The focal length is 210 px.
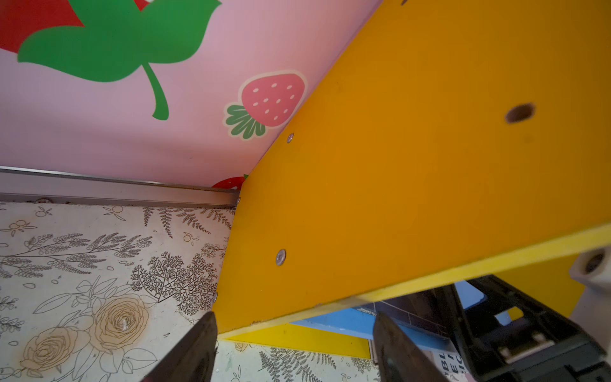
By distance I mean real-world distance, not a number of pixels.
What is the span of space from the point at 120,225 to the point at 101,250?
27 mm

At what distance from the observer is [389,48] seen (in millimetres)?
137

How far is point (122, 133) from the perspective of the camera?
20.9cm

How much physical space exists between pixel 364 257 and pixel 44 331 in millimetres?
241

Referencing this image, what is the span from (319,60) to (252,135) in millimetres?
107

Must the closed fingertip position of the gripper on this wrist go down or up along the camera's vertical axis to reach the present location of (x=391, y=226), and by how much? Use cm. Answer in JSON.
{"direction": "up", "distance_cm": 4.1}

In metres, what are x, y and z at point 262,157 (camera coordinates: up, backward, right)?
(0.056, -0.298, -0.048)

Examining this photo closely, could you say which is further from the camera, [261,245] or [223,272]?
[223,272]

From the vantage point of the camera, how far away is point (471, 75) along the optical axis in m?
0.08

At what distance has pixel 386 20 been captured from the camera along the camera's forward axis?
0.500 ft

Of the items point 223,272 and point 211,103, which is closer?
point 211,103

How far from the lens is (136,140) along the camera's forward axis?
0.22 meters

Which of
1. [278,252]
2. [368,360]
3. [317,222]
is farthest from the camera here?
[368,360]

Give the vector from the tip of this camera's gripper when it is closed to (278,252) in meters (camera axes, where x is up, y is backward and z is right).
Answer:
(0.015, -0.065, -0.013)

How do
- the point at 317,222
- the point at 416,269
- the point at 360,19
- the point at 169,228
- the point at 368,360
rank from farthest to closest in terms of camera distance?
the point at 368,360, the point at 169,228, the point at 360,19, the point at 317,222, the point at 416,269

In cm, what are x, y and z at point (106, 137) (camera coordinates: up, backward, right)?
(5.7, -20.7, -18.4)

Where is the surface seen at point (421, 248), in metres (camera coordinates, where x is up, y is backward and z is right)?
(-0.016, -0.074, 0.043)

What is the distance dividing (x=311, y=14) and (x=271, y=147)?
14.2 cm

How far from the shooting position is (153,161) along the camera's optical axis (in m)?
0.25

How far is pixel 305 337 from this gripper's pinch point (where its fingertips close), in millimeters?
214

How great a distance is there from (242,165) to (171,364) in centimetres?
25.7

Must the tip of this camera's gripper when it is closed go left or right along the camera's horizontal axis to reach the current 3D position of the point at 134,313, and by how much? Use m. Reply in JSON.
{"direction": "left", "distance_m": 0.148}

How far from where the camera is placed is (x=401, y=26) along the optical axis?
135mm

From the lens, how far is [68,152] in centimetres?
20.6

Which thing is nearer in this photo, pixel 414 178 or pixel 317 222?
pixel 414 178

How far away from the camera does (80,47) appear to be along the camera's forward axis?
0.485 feet

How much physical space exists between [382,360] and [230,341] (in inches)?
7.86
